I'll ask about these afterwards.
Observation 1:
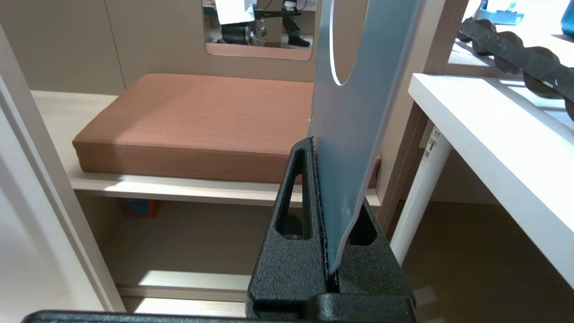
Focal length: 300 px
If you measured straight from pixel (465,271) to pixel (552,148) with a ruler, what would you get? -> Approximately 34.5 inches.
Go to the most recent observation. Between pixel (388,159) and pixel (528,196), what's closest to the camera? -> Pixel (528,196).
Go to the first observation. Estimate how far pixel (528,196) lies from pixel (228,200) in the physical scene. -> Approximately 20.0 inches.
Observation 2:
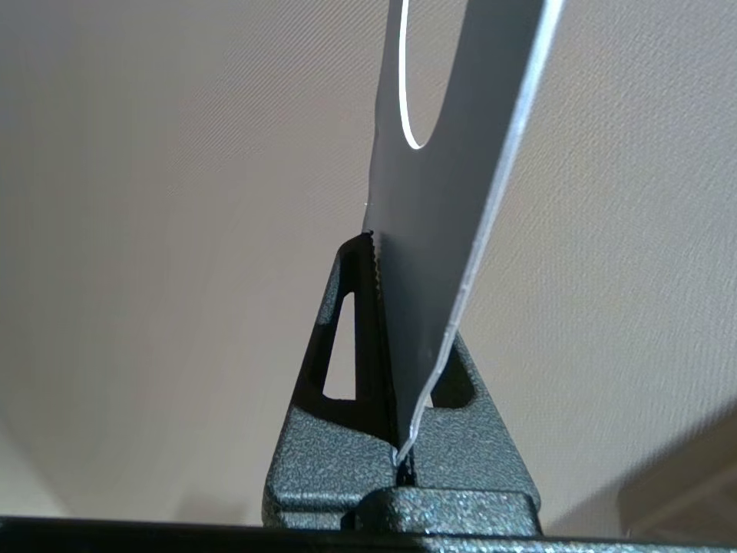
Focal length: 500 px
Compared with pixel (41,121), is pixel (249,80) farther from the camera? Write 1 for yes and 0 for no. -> 0
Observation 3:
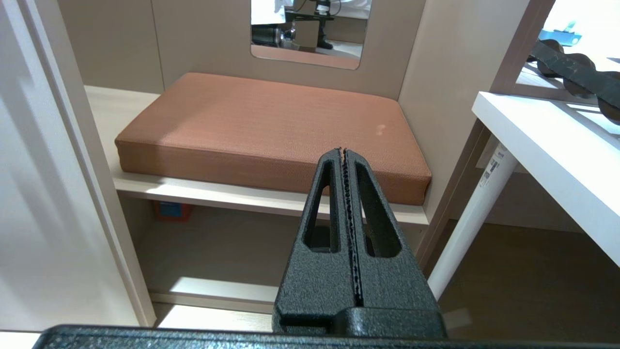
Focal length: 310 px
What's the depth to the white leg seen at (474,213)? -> Approximately 21.1 inches.
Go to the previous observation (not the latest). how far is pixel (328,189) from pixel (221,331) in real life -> Approximately 4.8 inches.
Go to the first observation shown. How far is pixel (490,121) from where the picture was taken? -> Approximately 14.1 inches.
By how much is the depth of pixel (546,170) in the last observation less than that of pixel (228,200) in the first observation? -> 12.0 inches.
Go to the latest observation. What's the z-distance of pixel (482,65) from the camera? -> Approximately 19.9 inches.
